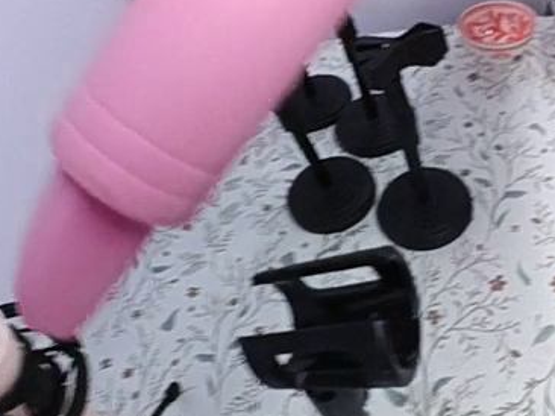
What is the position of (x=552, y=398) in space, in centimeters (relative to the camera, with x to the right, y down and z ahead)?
(24.3, 16.9, 39.2)

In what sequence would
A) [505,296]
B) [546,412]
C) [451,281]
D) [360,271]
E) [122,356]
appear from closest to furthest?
1. [546,412]
2. [505,296]
3. [451,281]
4. [360,271]
5. [122,356]

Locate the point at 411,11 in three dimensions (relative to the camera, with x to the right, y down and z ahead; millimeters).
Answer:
(234, -341, 836)

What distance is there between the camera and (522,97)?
0.622 metres

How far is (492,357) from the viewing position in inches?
17.31

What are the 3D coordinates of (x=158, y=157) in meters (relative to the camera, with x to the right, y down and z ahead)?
(-0.019, -0.008, 0.080)

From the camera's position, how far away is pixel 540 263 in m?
0.476

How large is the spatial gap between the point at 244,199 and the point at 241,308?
0.165 meters

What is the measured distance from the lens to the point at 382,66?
40.8cm

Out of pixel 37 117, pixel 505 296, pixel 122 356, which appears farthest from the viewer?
pixel 37 117

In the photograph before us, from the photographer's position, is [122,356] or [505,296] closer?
[505,296]

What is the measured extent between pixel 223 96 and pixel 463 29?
2.282 ft

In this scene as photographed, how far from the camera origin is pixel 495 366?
1.420 feet

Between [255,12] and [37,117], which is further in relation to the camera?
[37,117]

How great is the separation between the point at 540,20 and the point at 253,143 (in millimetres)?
494

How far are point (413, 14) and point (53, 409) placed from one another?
32.50 inches

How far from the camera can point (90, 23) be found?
831mm

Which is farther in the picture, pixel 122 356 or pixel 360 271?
pixel 122 356

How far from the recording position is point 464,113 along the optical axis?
644 mm

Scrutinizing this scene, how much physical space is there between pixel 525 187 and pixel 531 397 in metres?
0.240

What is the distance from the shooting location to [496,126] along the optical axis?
60.9 centimetres

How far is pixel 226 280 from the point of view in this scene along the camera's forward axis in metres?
0.612
